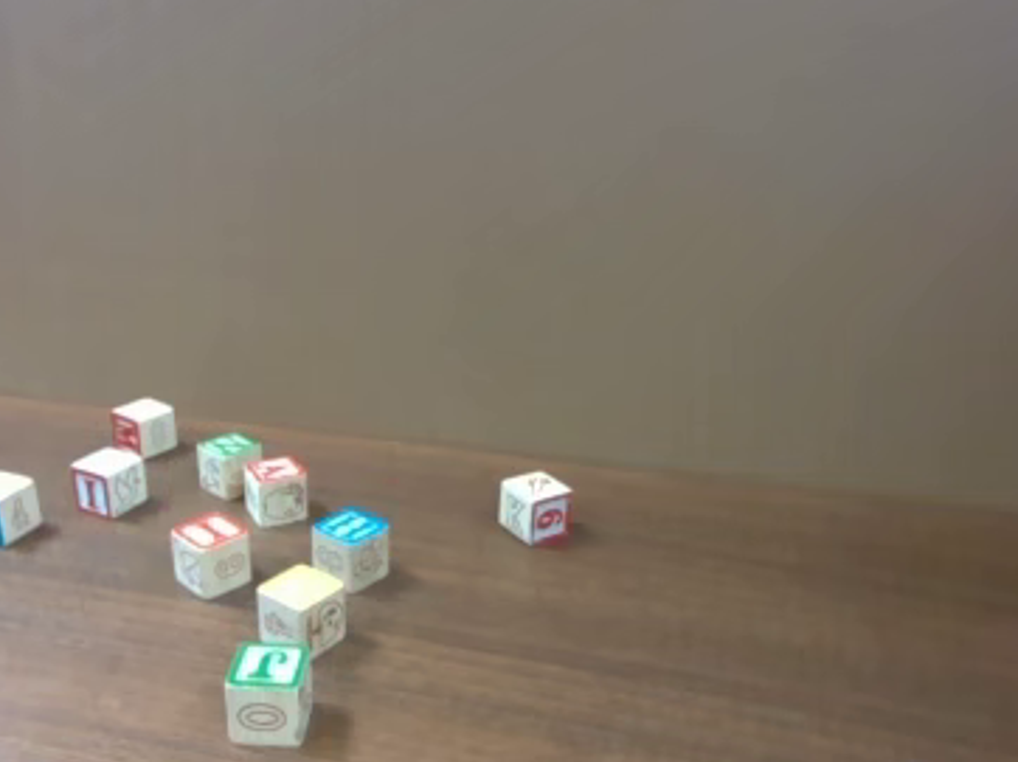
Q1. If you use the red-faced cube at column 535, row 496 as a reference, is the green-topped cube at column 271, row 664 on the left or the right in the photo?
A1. left

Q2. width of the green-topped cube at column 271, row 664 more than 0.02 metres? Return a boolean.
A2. True

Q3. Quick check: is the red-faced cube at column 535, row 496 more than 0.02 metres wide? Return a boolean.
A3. True

